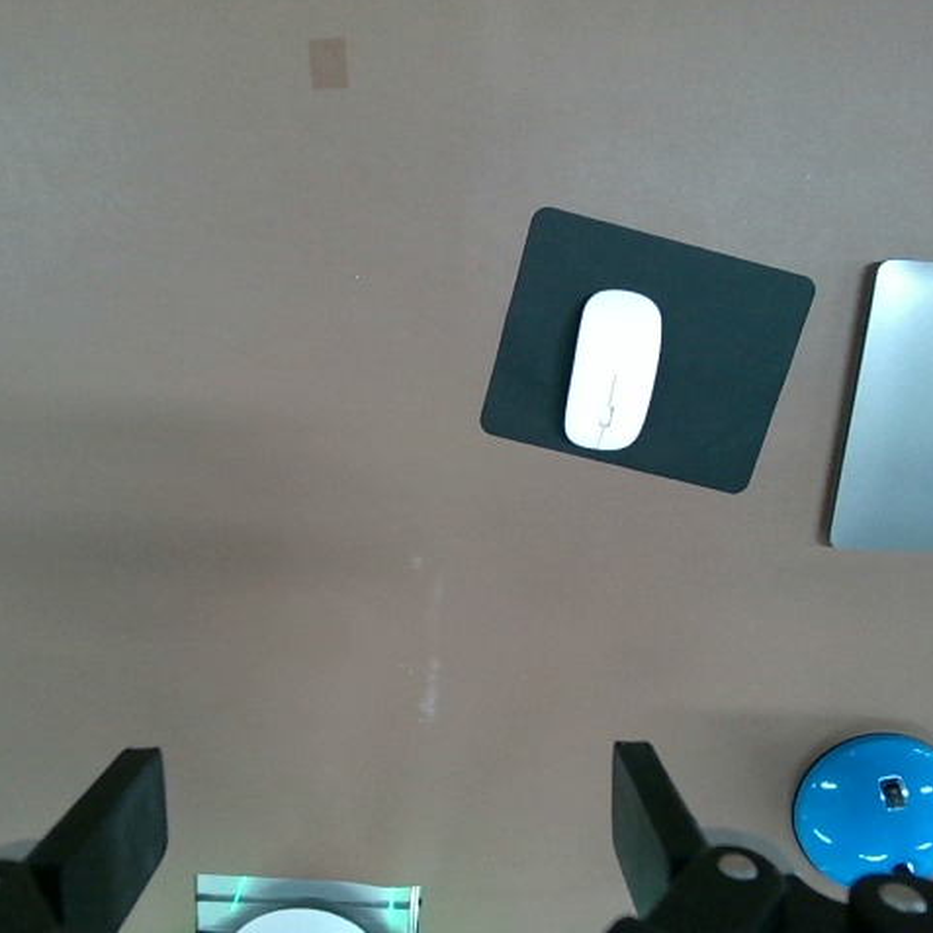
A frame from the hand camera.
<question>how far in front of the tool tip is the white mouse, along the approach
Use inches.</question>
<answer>Approximately 14.4 inches.</answer>
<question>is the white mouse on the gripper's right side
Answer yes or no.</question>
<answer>yes</answer>
